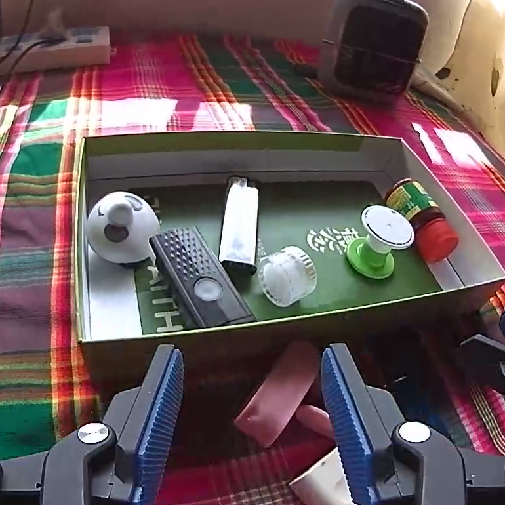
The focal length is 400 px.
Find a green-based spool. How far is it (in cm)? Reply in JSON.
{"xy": [382, 239], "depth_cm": 21.9}
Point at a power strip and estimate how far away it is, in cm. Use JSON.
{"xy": [14, 56], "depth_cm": 34.9}
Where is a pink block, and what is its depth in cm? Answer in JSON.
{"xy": [277, 397], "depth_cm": 15.7}
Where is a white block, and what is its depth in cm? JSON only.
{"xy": [336, 502], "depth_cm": 13.1}
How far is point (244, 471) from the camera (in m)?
0.15
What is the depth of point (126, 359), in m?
0.15
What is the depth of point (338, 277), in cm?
23.6
